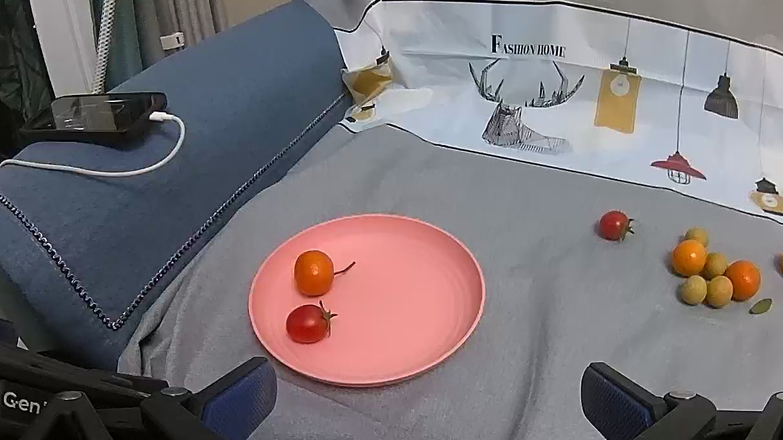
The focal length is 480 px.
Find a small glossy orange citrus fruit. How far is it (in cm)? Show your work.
Pixel: (313, 272)
Opposite edges: (293, 274), (334, 274)
Size in pixels = 334 - 293 = 41 px
Real size ≈ 3.7 cm
Depth = focal length × real size / size in pixels = 480 × 3.7 / 41 = 43.3 cm
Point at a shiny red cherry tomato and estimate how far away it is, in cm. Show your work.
Pixel: (307, 324)
Opposite edges: (311, 304), (311, 344)
Size in pixels = 344 - 304 = 40 px
Real size ≈ 3.2 cm
Depth = focal length × real size / size in pixels = 480 × 3.2 / 40 = 38.4 cm
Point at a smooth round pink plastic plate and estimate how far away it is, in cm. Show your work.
Pixel: (409, 335)
Opposite edges: (248, 300), (485, 300)
Size in pixels = 485 - 248 = 237 px
Real size ≈ 19.9 cm
Depth = focal length × real size / size in pixels = 480 × 19.9 / 237 = 40.3 cm
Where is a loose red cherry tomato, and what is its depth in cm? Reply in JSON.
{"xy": [615, 226], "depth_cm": 48.2}
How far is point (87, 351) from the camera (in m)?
0.308
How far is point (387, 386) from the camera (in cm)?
35.4
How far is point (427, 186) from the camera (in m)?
0.564
